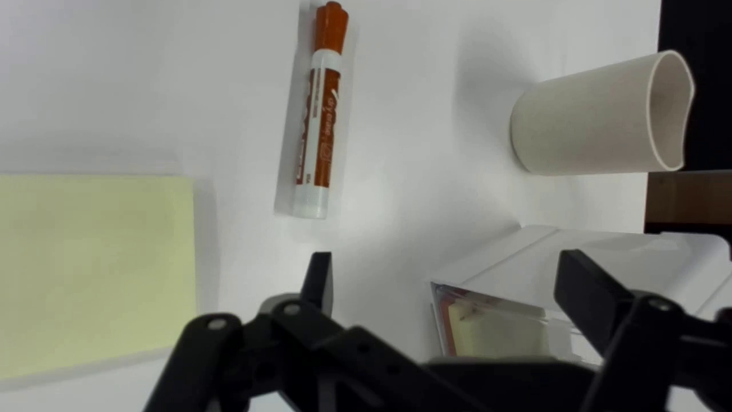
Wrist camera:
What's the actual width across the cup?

~74 mm

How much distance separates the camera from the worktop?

~282 mm

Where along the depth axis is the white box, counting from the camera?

~271 mm

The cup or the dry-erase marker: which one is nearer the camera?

the dry-erase marker

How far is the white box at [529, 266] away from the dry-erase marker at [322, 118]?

~162 mm

